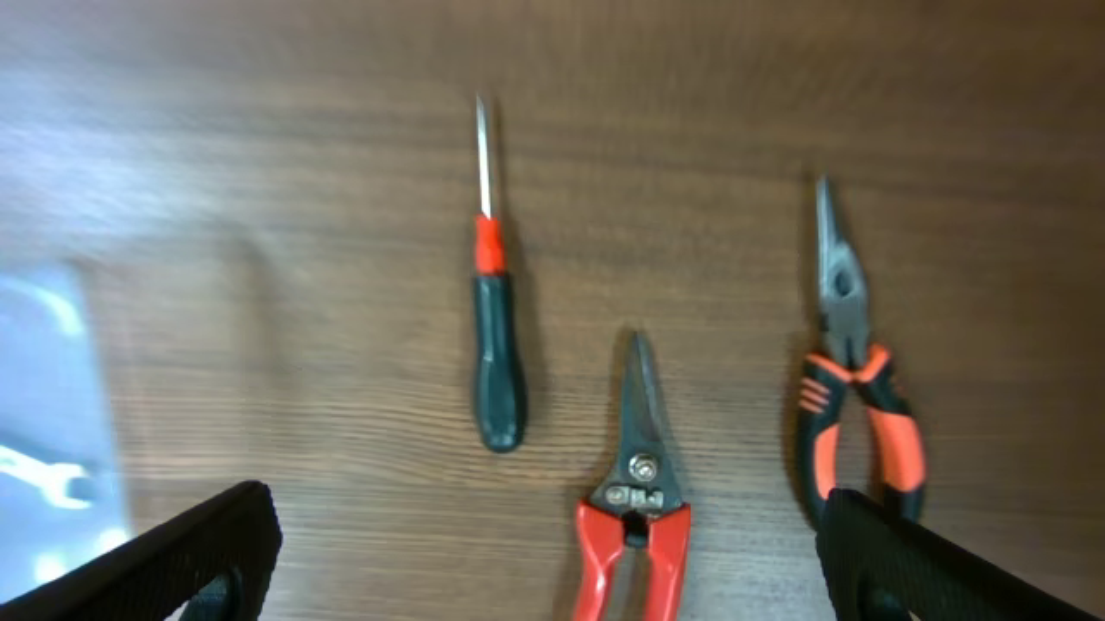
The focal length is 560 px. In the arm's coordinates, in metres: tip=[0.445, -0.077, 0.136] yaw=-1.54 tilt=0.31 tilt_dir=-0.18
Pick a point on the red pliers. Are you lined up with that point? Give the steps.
Red pliers: pixel (634, 511)
Spot straight below the gripper: (525, 345)
Offset right in the picture ≈ 0.048 m
Offset up in the picture ≈ -0.074 m
Picture right, in the arm's axes = (cos(yaw), sin(yaw)) = (cos(-1.54), sin(-1.54)) = (0.031, -1.000)
Picture up, in the arm's axes = (-sin(yaw), cos(yaw)) = (1.000, 0.031)
Move = offset right · picture right + offset up · picture up = 0.048 · (0.031, -1.000) + (-0.074) · (1.000, 0.031) = (-0.073, -0.050) m
Target = tip + move = (0.445, -0.077) + (-0.073, -0.050) = (0.372, -0.127) m
Distance to move = √((-0.073)² + (-0.050)²) = 0.088 m
Lined up (within 0.02 m)? 0.088 ≥ 0.02, so no
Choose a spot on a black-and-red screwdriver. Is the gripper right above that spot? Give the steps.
Black-and-red screwdriver: pixel (501, 380)
Spot straight below the gripper: (525, 345)
Offset right in the picture ≈ -0.010 m
Offset up in the picture ≈ -0.012 m
Picture right, in the arm's axes = (cos(yaw), sin(yaw)) = (cos(-1.54), sin(-1.54)) = (0.031, -1.000)
Picture up, in the arm's axes = (-sin(yaw), cos(yaw)) = (1.000, 0.031)
Move = offset right · picture right + offset up · picture up = -0.010 · (0.031, -1.000) + (-0.012) · (1.000, 0.031) = (-0.012, 0.010) m
Target = tip + move = (0.445, -0.077) + (-0.012, 0.010) = (0.433, -0.067) m
Distance to move = √((-0.012)² + 0.010²) = 0.016 m
Lined up (within 0.02 m)? 0.016 < 0.02, so yes
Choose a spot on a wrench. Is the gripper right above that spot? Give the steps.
Wrench: pixel (52, 476)
Spot straight below the gripper: (525, 345)
Offset right in the picture ≈ -0.209 m
Offset up in the picture ≈ -0.059 m
Picture right, in the arm's axes = (cos(yaw), sin(yaw)) = (cos(-1.54), sin(-1.54)) = (0.031, -1.000)
Picture up, in the arm's axes = (-sin(yaw), cos(yaw)) = (1.000, 0.031)
Move = offset right · picture right + offset up · picture up = -0.209 · (0.031, -1.000) + (-0.059) · (1.000, 0.031) = (-0.065, 0.207) m
Target = tip + move = (0.445, -0.077) + (-0.065, 0.207) = (0.380, 0.130) m
Distance to move = √((-0.065)² + 0.207²) = 0.217 m
Lined up (within 0.02 m)? 0.217 ≥ 0.02, so no
